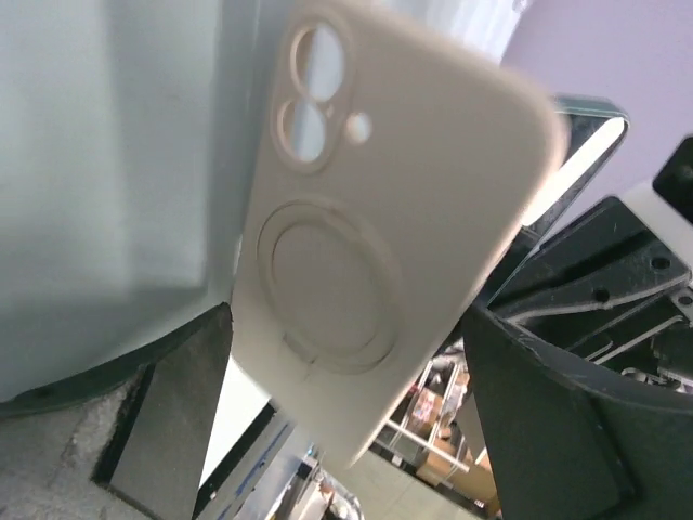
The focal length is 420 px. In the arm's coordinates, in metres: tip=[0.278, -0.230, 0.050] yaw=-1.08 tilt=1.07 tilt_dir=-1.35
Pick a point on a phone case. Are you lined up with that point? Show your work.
Phone case: pixel (379, 217)
Spot straight below the gripper: (238, 256)
Error right in the image ≈ 0.014 m
Error up in the image ≈ 0.047 m
Image right, in the arm's axes = (cos(yaw), sin(yaw)) = (cos(-1.08), sin(-1.08)) = (0.471, -0.882)
Image up, in the arm's axes = (-sin(yaw), cos(yaw)) = (0.882, 0.471)
Move = error right × image right + error up × image up = 0.014 × (0.471, -0.882) + 0.047 × (0.882, 0.471) = (0.048, 0.010) m
Goal = tip + move = (0.278, -0.230) + (0.048, 0.010) = (0.326, -0.220) m
Distance to move = √(0.048² + 0.010²) = 0.049 m
Lined up (within 0.02 m)? 0.049 ≥ 0.02, so no
